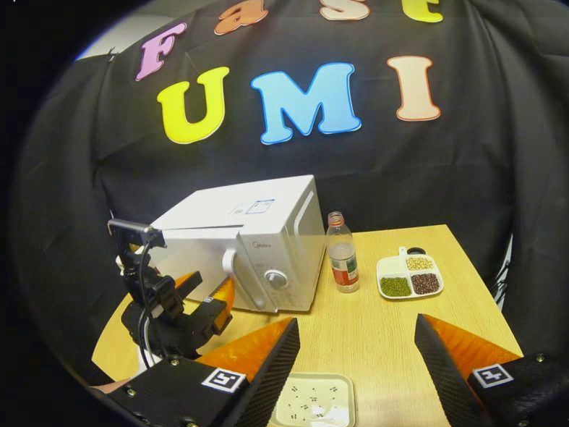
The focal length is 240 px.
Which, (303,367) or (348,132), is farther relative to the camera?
(348,132)

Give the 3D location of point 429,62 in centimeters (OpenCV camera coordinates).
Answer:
(43.6, -62.3, 52.9)

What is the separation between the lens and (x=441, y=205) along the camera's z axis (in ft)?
2.297

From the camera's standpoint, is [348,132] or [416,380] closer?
[416,380]

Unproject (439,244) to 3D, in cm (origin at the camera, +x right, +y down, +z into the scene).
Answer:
(43.9, 10.2, 54.9)

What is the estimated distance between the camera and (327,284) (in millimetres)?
538

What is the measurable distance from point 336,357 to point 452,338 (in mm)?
339

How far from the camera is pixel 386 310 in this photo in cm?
40.9

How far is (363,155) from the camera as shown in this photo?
0.725 metres

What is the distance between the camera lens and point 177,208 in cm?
62.0

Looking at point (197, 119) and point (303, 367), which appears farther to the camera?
point (197, 119)

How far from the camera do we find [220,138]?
0.801 metres

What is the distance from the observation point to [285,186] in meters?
0.583

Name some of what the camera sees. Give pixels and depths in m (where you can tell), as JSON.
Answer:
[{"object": "clear bottle", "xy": [343, 263]}, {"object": "pale square plate", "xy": [317, 402]}, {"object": "microwave", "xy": [251, 245], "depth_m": 0.395}]

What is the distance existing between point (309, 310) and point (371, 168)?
0.547 m

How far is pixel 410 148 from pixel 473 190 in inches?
12.16

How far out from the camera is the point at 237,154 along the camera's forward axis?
81.4 centimetres

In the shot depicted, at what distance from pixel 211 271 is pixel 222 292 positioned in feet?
0.366
